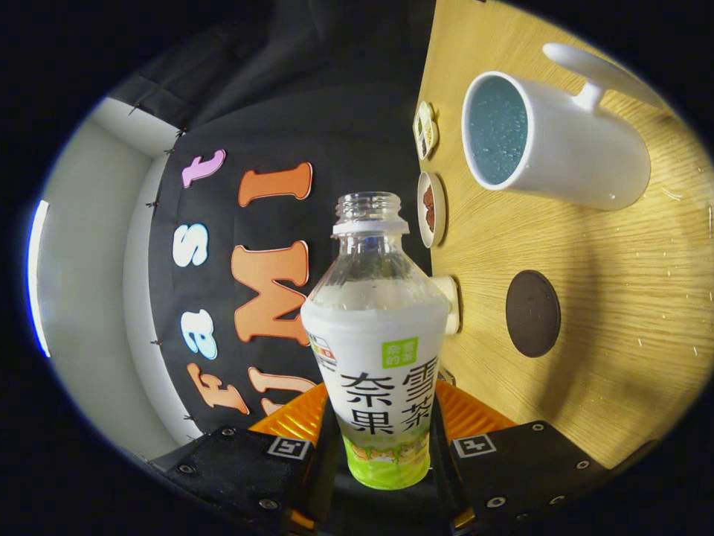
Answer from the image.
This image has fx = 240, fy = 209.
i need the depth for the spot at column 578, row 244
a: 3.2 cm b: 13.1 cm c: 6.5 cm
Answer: b
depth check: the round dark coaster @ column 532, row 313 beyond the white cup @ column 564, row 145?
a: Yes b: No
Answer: a
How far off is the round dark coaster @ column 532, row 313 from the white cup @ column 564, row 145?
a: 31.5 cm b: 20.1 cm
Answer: b
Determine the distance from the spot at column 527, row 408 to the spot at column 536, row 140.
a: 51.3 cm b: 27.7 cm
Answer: b
